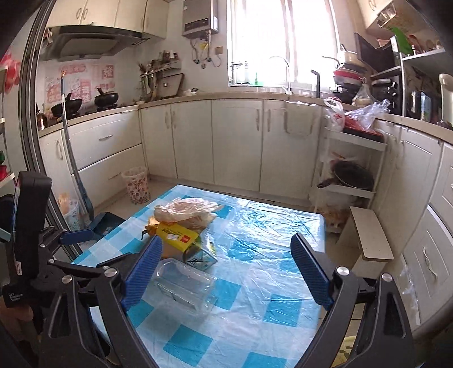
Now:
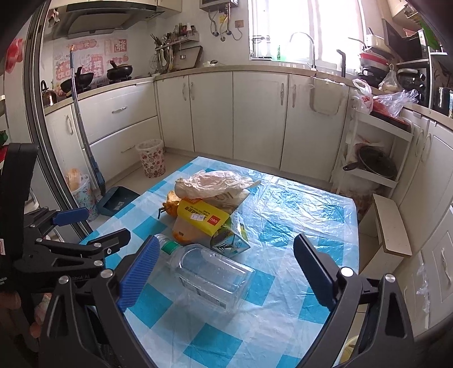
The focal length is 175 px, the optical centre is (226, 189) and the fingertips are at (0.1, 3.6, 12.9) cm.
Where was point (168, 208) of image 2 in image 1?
[149, 230]
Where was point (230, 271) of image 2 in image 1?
[201, 281]
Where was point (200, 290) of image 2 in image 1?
[174, 294]
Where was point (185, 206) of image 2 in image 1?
[163, 228]
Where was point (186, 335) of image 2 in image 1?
[165, 335]
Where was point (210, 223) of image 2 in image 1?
[182, 241]
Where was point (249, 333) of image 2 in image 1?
[218, 332]
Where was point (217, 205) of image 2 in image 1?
[188, 226]
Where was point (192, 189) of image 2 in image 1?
[168, 214]
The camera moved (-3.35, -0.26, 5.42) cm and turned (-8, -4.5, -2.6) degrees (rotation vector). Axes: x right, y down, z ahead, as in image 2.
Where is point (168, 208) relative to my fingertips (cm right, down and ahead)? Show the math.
Match in image 1: (149, 230)
Lens distortion: small
Corrected for the turn = (149, 230) rotated by (8, 4.5, 2.6) degrees = (165, 201)
Disparity in y = 201 - 208 = -7 px, too small to triangulate
Depth ~ 31.0 cm
Right of the camera ~ -11.0 cm
Down from the camera ~ 3.6 cm
From the fingertips = (right, down, depth) - fingertips = (-11.0, 3.6, 31.0) - (0.1, 3.6, 12.9) = (-11.1, 0.0, 18.1) cm
Between the fingers? no
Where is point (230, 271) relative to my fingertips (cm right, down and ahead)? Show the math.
Match in image 1: (201, 281)
Lens distortion: too large to triangulate
Depth ~ 19.3 cm
Right of the camera ~ 0.4 cm
Down from the camera ~ 9.8 cm
From the fingertips = (right, down, depth) - fingertips = (0.4, 9.8, 19.3) - (0.1, 3.6, 12.9) = (0.3, 6.2, 6.4) cm
Between the fingers? no
